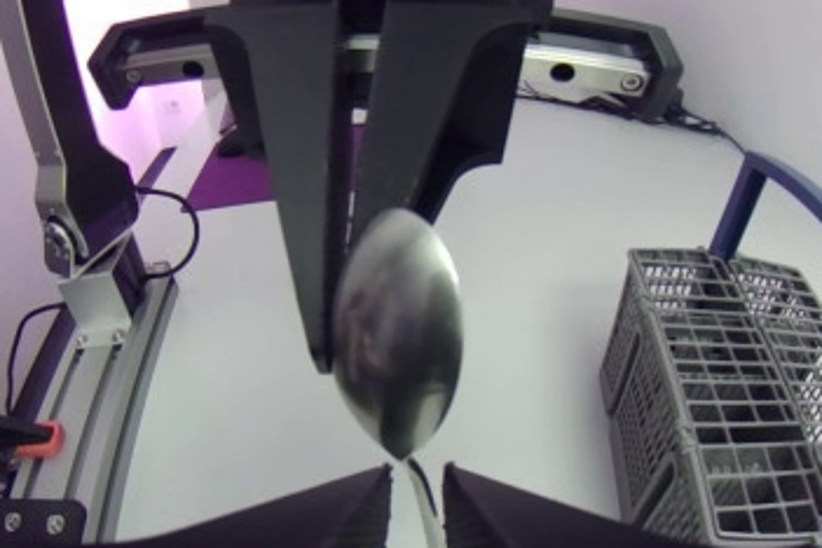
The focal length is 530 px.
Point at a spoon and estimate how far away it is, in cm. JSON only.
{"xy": [394, 319], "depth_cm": 7.6}
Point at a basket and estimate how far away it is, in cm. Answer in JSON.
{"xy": [755, 436], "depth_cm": 23.1}
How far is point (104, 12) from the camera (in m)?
1.640
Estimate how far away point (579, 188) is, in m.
0.663
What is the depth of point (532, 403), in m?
0.400
